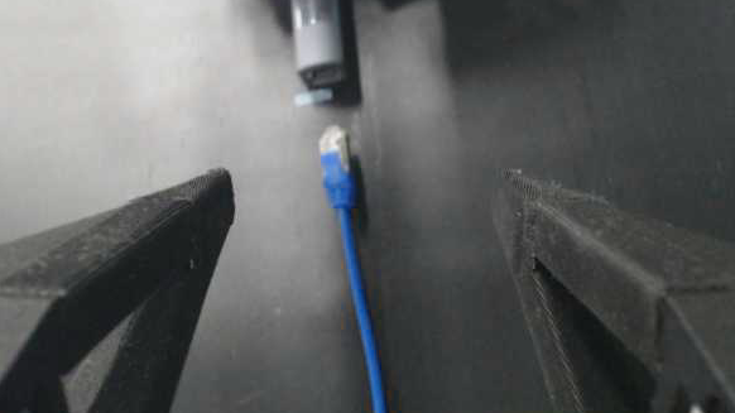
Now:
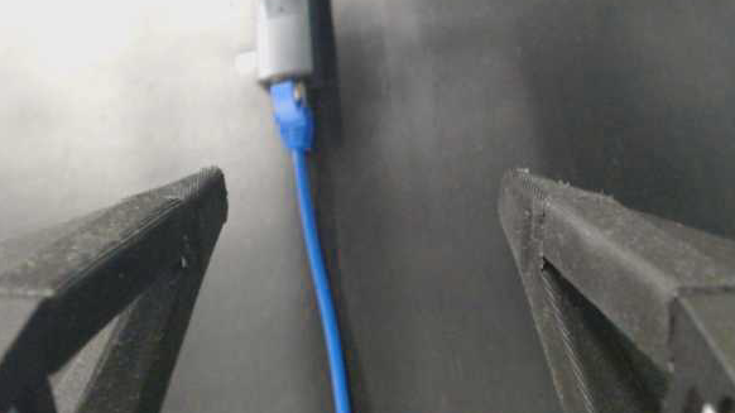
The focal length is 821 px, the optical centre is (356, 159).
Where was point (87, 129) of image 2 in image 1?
[169, 147]
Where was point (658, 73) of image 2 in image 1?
[655, 101]
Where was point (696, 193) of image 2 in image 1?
[688, 199]
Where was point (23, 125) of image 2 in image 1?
[114, 144]
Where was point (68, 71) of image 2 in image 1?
[154, 100]
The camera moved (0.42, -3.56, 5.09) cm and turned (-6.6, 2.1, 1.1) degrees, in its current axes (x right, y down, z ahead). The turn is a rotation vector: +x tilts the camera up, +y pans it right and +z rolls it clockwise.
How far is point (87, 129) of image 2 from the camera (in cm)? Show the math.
Match in image 1: (169, 147)
Lens distortion: small
Without the rotation = (169, 147) rotated by (6.6, -2.1, -1.1) degrees = (134, 55)
Disparity in y = 55 − 129 = -74 px
Pixels from centre = 55 − 159 = -104 px
Depth = (focal length × move down − pixels from centre × move ahead) / disparity = (821 × (-3.56) − (-104) × 5.09) / (-74) = (-2922.76 − (-529.36)) / (-74) = -2393.4 / (-74) = 32.3 cm
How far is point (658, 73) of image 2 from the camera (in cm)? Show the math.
Match in image 1: (655, 101)
Lens distortion: small
Without the rotation = (655, 101) rotated by (6.6, -2.1, -1.1) degrees = (624, 1)
Disparity in y = 1 − 73 = -72 px
Pixels from centre = 1 − 159 = -158 px
Depth = (focal length × move down − pixels from centre × move ahead) / disparity = (821 × (-3.56) − (-158) × 5.09) / (-72) = (-2922.76 − (-804.22)) / (-72) = -2118.54 / (-72) = 29.4 cm
